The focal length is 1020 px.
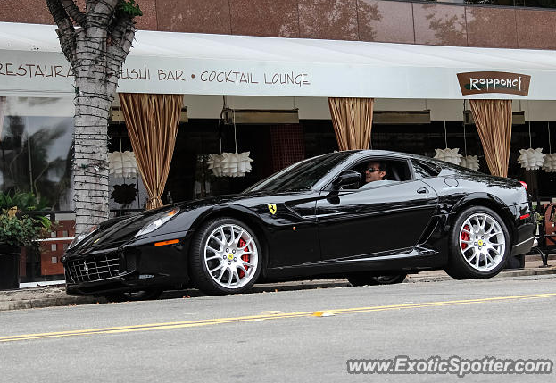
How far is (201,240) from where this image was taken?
899 cm

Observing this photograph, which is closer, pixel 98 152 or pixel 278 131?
pixel 98 152

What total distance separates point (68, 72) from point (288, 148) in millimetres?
7703

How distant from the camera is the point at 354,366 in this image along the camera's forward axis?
4.80 metres

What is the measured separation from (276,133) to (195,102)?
6.92 feet

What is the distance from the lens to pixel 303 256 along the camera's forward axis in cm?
942

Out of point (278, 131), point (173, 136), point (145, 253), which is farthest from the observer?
point (278, 131)

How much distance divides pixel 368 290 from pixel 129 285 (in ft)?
6.88

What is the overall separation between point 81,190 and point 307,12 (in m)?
9.03

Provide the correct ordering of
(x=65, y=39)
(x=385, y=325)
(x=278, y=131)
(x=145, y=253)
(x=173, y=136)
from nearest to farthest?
(x=385, y=325)
(x=145, y=253)
(x=65, y=39)
(x=173, y=136)
(x=278, y=131)

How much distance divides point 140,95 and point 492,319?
8.71 metres

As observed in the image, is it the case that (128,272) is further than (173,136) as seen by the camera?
No

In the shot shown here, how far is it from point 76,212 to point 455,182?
175 inches

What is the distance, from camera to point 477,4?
21.8 meters

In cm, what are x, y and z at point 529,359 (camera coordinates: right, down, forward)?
(121, 81, 492)

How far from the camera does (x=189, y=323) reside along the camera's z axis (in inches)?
264

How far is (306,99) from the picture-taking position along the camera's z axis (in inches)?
763

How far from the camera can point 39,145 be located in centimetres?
1534

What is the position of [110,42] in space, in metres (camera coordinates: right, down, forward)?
(-1.98, -1.76, 12.08)

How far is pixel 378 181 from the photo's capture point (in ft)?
33.0

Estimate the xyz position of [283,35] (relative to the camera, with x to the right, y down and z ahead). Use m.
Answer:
(0.10, -2.97, 19.47)

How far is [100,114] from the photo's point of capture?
39.4 ft

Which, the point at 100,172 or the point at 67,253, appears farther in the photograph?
the point at 100,172
